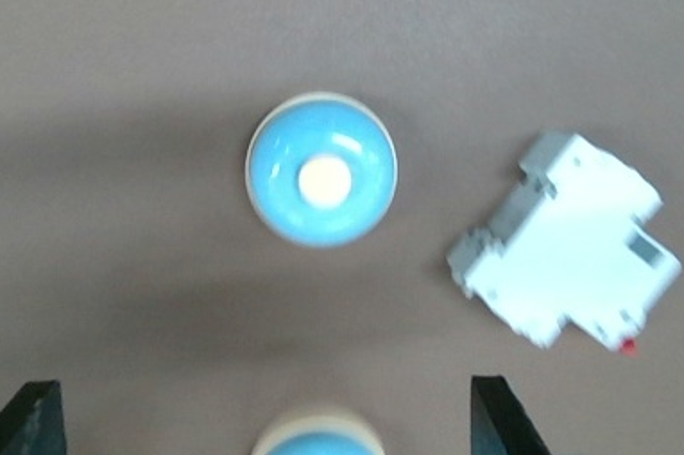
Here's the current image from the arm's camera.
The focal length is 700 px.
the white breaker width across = 6.9 cm.
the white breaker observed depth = 27.1 cm.
